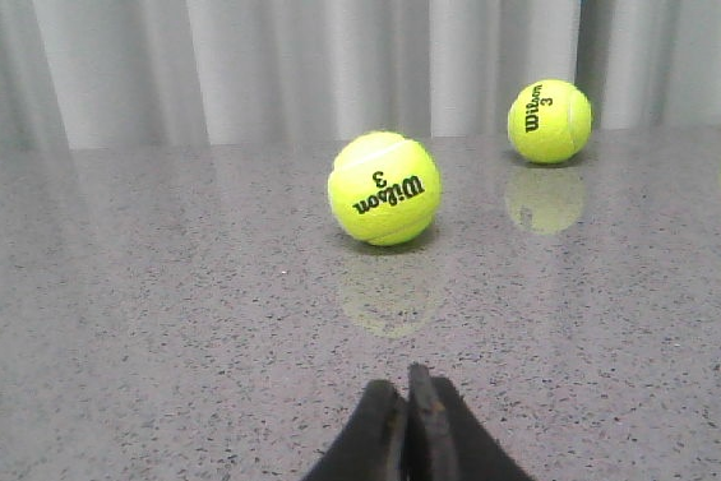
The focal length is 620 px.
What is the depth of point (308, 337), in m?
0.295
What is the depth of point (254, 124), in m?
0.654
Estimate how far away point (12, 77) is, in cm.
62.7
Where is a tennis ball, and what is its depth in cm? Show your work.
Location: (386, 188)
Endpoints: (366, 243), (402, 135)
Size in the image = sqrt((402 - 366)^2 + (243 - 135)^2) = 114 px
Actual size ≈ 6.7 cm
Distance = focal length * actual size / size in the image = 620 * 6.7 / 114 = 36.4 cm
